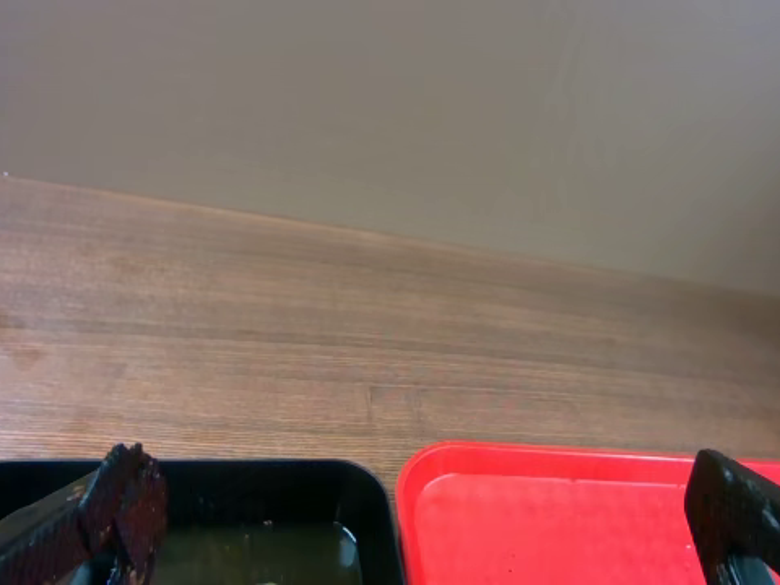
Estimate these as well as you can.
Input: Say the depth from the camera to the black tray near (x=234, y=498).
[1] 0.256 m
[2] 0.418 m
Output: 1
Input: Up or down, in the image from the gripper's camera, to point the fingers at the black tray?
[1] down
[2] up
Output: 1
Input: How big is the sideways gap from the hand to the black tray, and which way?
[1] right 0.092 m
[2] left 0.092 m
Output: 2
